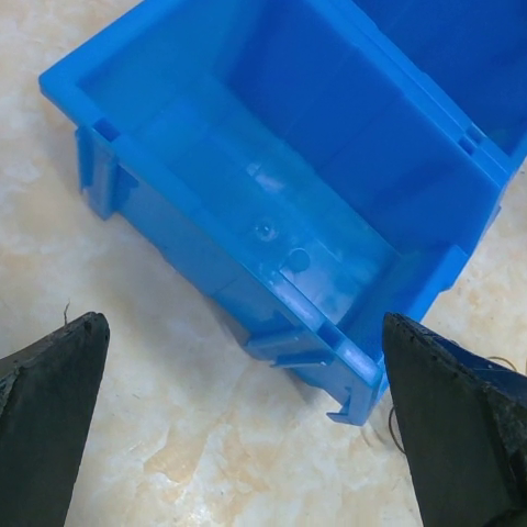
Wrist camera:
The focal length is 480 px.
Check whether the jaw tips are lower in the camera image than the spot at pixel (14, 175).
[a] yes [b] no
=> [a]
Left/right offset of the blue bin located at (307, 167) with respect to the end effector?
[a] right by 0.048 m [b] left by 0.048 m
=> [a]
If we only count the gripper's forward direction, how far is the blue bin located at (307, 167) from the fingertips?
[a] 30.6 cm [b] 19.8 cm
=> [b]
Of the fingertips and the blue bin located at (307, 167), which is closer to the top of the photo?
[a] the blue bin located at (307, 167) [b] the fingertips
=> [a]
